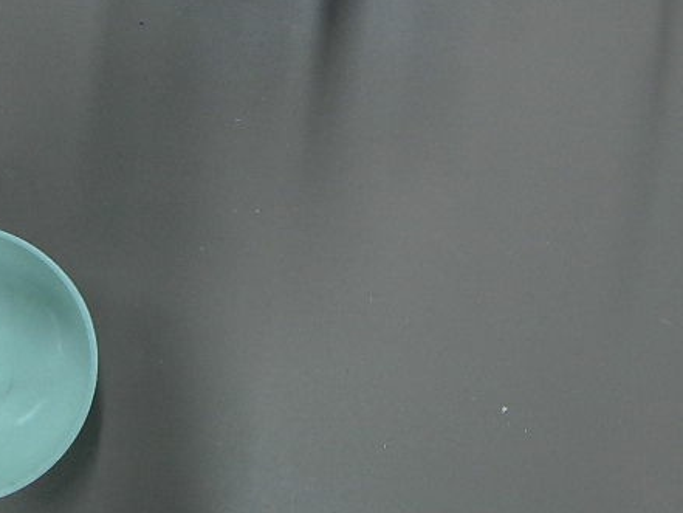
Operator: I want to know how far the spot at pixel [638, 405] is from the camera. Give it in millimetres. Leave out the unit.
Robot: 431
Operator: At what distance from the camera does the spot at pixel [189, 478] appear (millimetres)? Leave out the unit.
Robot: 401
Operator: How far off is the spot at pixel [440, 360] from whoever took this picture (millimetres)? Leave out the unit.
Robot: 418
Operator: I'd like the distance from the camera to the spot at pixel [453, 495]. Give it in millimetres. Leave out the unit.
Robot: 418
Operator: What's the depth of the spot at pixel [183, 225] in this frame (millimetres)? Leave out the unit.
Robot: 402
